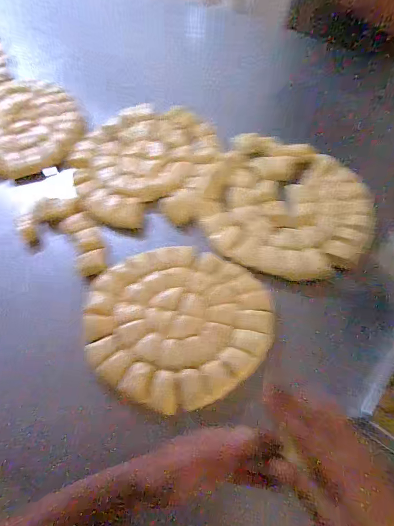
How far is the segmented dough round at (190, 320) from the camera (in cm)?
47.3
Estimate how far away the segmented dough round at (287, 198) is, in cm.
55.6
